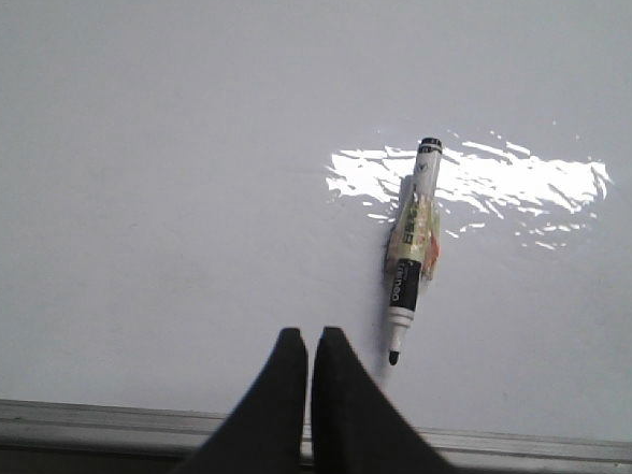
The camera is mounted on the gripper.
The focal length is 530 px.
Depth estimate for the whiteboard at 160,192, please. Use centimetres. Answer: Around 32.9 centimetres
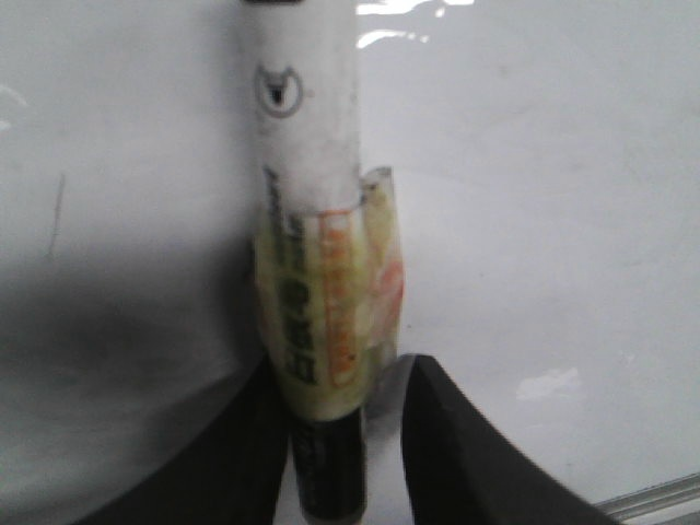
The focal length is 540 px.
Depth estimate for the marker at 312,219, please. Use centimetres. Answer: Around 7.4 centimetres
